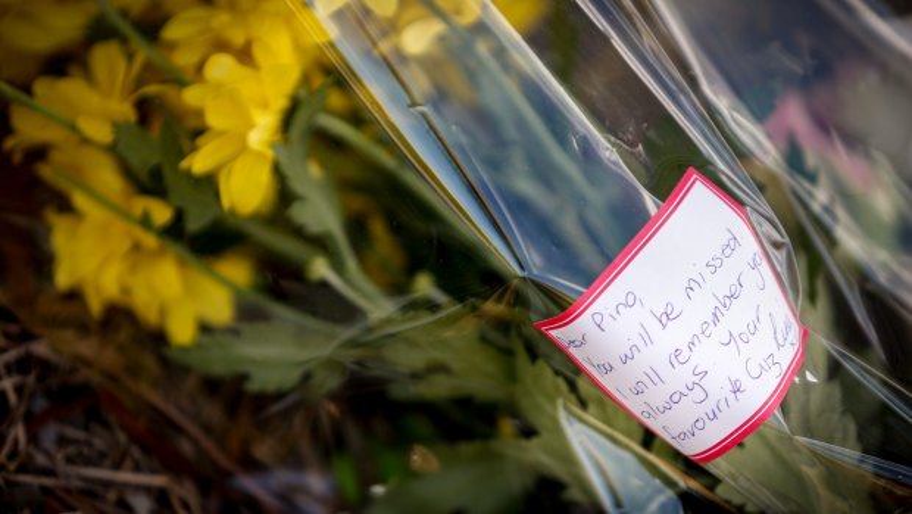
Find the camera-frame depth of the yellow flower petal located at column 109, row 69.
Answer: 48.6 centimetres
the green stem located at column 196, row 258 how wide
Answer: 0.4 centimetres
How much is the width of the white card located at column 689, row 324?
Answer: 9.9 centimetres
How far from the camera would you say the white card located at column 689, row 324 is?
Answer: 53.4 centimetres
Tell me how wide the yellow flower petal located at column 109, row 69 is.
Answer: 1.4 centimetres
